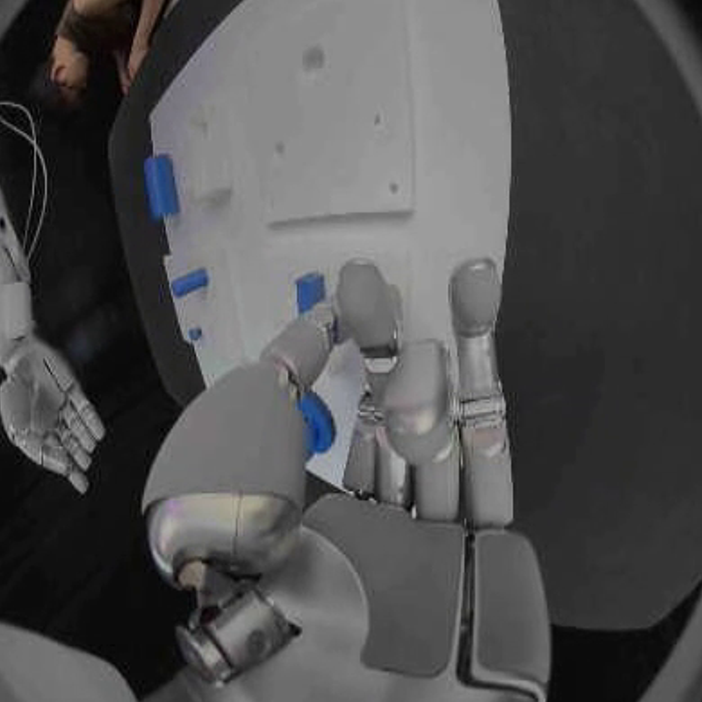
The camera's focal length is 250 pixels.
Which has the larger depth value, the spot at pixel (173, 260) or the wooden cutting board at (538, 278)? Not found
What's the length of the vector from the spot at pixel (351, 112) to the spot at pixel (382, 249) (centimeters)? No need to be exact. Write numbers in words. Seven centimetres
